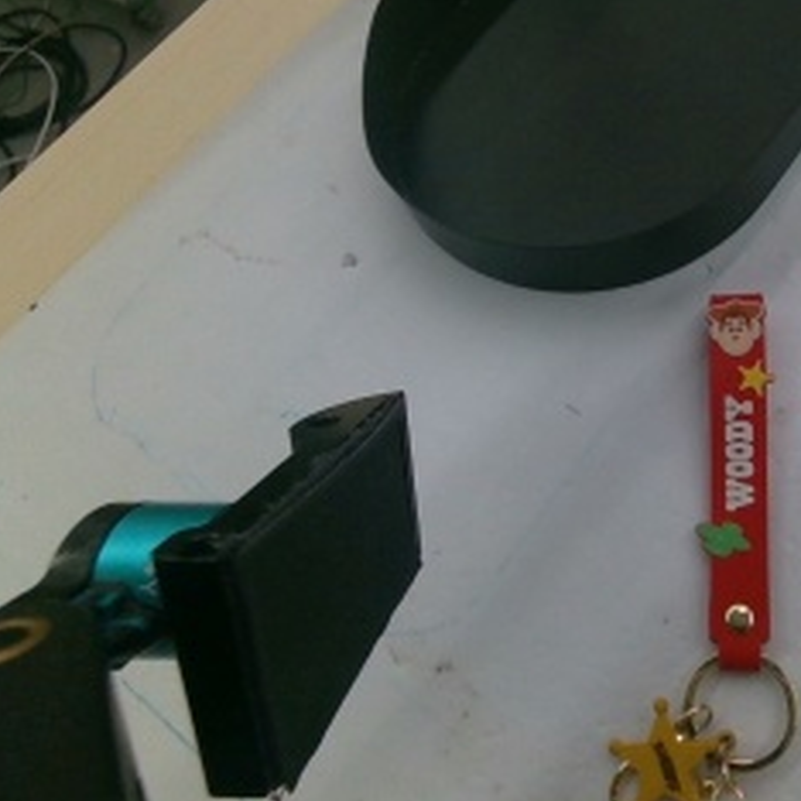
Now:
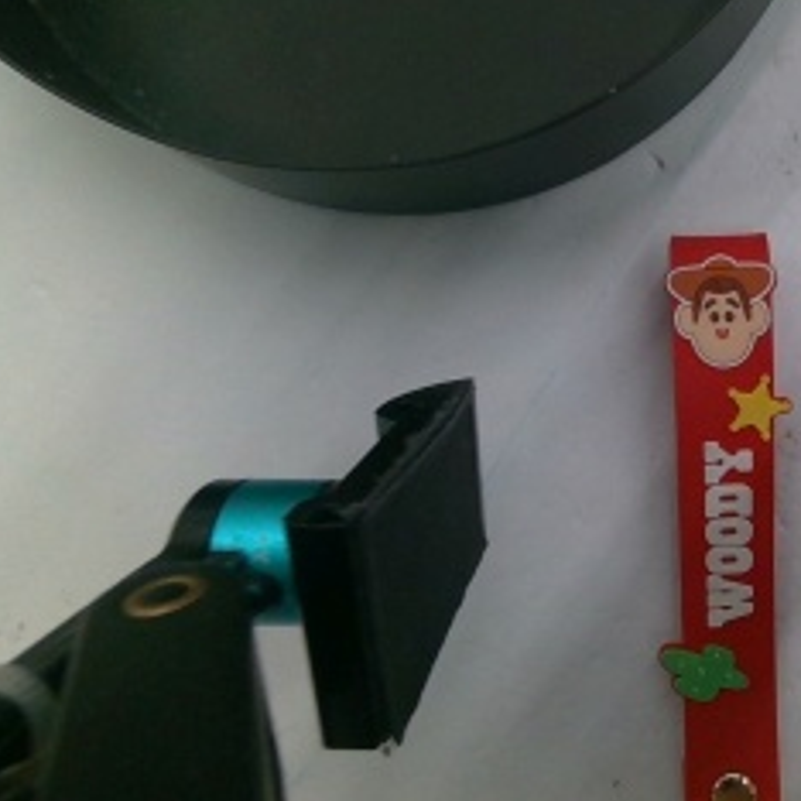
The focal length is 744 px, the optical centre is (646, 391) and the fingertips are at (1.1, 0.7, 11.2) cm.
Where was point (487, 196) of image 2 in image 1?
[608, 279]
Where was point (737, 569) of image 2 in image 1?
[744, 475]
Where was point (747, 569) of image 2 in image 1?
[750, 475]
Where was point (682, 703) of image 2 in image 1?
[709, 558]
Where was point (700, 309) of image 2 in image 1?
[723, 326]
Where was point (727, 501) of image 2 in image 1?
[737, 431]
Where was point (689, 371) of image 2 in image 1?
[716, 356]
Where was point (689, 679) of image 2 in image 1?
[713, 543]
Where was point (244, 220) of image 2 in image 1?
[477, 304]
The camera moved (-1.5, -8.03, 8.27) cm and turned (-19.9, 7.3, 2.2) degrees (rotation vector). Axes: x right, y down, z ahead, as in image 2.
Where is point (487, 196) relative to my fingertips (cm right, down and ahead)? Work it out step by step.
In image 1: (608, 279)
Lens distortion: small
With the camera's turn undone = (608, 279) rotated by (19.9, -7.3, -2.2) degrees = (489, -13)
Parallax in y = -13 − 196 = -209 px
Pixels from centre = -13 − 391 = -404 px
Depth = (focal length × move down − pixels from centre × move ahead) / parallax = (744 × (-8.03) − (-404) × 8.27) / (-209) = (-5974.32 − (-3341.08)) / (-209) = -2633.24 / (-209) = 12.6 cm
Right of the camera = (x − centre x) × depth / focal length = (487 − 646) × 12.6 / 744 = -2.7 cm
Down from the camera = (y − centre y) × depth / focal length = (196 − 391) × 12.6 / 744 = -3.3 cm
From the fingertips = (right, down, depth) − fingertips = (-2.7, -3.3, 12.6) − (1.1, 0.7, 11.2) = (-3.8, -4.0, 1.4) cm
Between the fingers? no
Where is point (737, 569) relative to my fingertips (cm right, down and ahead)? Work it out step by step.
In image 1: (744, 475)
Lens distortion: small
With the camera's turn undone = (744, 475) rotated by (19.9, -7.3, -2.2) degrees = (647, 211)
Parallax in y = 211 − 569 = -358 px
Pixels from centre = 211 − 391 = -180 px
Depth = (focal length × move down − pixels from centre × move ahead) / parallax = (744 × (-8.03) − (-180) × 8.27) / (-358) = (-5974.32 − (-1488.6)) / (-358) = -4485.72 / (-358) = 12.5 cm
Right of the camera = (x − centre x) × depth / focal length = (737 − 646) × 12.5 / 744 = 1.5 cm
Down from the camera = (y − centre y) × depth / focal length = (569 − 391) × 12.5 / 744 = 3.0 cm
From the fingertips = (right, down, depth) − fingertips = (1.5, 3.0, 12.5) − (1.1, 0.7, 11.2) = (0.4, 2.3, 1.3) cm
Between the fingers? no
